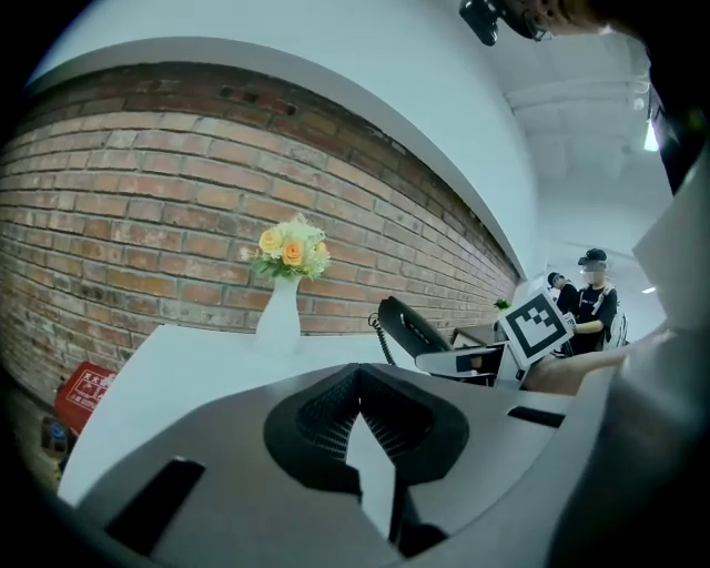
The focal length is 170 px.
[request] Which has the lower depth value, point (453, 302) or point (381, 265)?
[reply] point (381, 265)
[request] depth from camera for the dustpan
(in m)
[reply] not in view
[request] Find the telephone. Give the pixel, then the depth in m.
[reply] (413, 330), 0.255 metres
